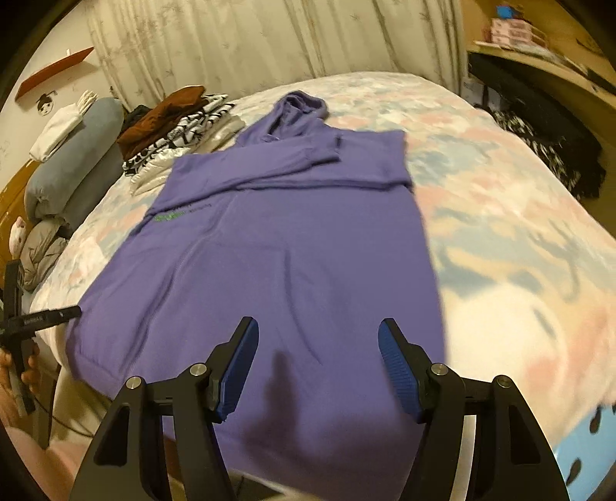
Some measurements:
Q1. Tell me how far into the scene the spot at (170,113) sits, measured from the camera. Roughly is fine.
A1. 23 inches.

Q2. How far is the spot at (233,456) from the spot at (271,399)? Roughly is fine.
A2. 3 inches.

Q3. When you look at this picture and think about how far things are from the camera, which would you say is nearer, the spot at (271,399) or the spot at (225,119)?
A3. The spot at (271,399).

Q4. Estimate how far from the lens the spot at (419,391) is. Roughly is fine.
A4. 3 inches.

